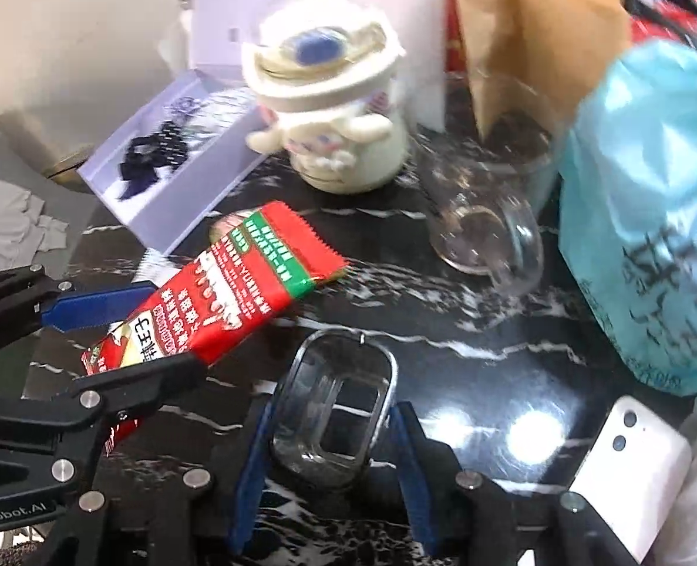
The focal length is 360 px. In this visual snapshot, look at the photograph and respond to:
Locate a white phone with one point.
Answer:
(632, 465)

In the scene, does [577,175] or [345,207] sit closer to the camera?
[577,175]

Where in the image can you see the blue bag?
(684,213)

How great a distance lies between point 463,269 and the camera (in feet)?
0.800

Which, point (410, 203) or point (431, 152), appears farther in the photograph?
point (410, 203)

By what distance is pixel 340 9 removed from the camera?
18.0cm

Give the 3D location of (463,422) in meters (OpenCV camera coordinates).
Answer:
(0.071, 0.084, 0.202)

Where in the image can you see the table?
(478,331)

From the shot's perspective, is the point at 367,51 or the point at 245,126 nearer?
the point at 367,51

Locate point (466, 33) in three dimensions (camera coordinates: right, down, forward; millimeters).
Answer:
(95, -199, 225)

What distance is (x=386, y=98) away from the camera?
0.219 meters

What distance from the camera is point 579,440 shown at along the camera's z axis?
177mm

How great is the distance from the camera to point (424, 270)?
0.259 metres

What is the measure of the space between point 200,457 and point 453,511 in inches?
8.54

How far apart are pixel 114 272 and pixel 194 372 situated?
0.905 feet

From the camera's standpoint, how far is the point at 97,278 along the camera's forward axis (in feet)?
1.130

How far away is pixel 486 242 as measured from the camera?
203 millimetres

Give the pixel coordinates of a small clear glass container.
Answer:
[333,413]

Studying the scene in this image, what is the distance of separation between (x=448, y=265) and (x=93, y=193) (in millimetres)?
1176

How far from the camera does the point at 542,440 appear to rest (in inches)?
7.24
